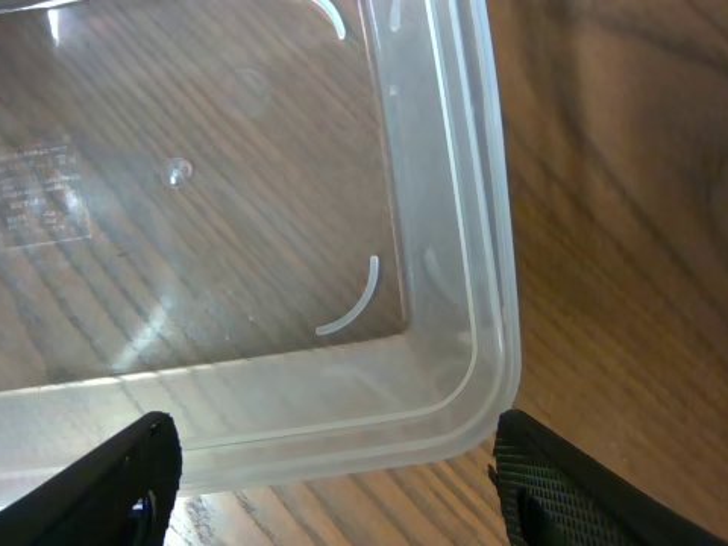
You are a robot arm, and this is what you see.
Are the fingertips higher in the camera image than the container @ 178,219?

No.

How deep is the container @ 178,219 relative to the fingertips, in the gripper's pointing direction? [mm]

122 mm in the pointing direction.

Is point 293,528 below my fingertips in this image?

Yes.

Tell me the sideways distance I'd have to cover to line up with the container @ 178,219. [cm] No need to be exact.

6 cm left, approximately.

